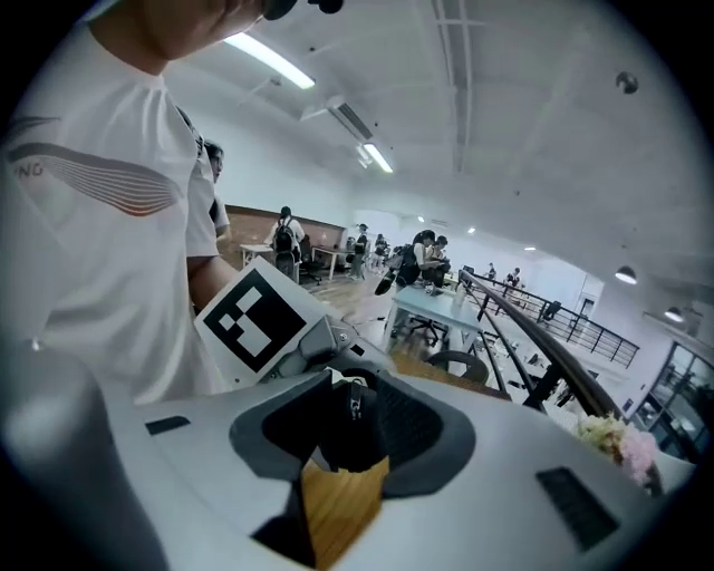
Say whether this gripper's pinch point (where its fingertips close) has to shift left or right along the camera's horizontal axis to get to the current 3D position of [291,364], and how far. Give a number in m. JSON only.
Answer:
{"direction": "left", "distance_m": 0.038}

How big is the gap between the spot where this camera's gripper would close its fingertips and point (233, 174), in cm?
352.5

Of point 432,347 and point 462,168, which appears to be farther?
point 462,168

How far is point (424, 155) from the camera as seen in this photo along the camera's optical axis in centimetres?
296.9

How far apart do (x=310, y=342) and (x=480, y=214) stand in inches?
192.38

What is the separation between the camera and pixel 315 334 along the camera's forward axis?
11.3cm

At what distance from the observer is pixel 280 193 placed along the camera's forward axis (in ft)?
9.796

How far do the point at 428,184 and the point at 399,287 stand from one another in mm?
3408

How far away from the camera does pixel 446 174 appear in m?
3.413

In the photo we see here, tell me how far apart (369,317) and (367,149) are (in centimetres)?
290.5

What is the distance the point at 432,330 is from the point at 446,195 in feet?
11.256

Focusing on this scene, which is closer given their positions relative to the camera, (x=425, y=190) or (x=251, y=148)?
(x=251, y=148)

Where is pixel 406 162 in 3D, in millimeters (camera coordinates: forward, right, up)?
(3434, 1234, 3078)

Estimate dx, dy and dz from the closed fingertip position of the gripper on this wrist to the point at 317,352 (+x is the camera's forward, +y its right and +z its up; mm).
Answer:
(3, -19, 9)

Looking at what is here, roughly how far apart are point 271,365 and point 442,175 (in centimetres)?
497.7

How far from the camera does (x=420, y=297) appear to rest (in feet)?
5.394

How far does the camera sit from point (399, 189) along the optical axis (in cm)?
414.8

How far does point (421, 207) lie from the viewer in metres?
4.055

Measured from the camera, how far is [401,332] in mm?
2351

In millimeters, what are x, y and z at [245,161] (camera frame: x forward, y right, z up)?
(2208, -1914, 2232)

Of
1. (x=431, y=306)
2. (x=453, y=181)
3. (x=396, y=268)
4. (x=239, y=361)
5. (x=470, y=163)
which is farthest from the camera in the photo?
(x=453, y=181)

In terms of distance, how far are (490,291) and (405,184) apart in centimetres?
384.4

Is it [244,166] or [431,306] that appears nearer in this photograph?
[431,306]

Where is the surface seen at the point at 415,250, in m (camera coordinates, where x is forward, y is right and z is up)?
(1.979, 0.735, 0.475)

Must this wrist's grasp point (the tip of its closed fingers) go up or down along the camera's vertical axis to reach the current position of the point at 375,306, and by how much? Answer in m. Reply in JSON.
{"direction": "down", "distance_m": 0.272}

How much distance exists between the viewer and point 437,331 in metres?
2.535

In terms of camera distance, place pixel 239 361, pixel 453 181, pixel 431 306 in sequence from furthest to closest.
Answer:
pixel 453 181 → pixel 431 306 → pixel 239 361
